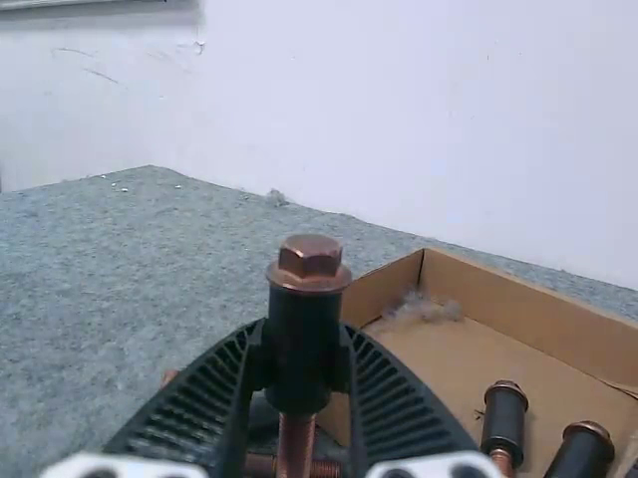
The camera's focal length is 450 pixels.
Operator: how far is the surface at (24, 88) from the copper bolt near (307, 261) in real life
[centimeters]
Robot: ~105.8 cm
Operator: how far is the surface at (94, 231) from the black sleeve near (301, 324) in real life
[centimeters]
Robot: ~42.9 cm
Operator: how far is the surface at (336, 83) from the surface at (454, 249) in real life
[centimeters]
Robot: ~23.4 cm
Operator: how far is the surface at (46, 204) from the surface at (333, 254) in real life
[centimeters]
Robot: ~54.1 cm
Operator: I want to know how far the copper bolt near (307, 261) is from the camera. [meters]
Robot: ~0.110 m
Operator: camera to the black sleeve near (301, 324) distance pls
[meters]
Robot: ~0.113 m
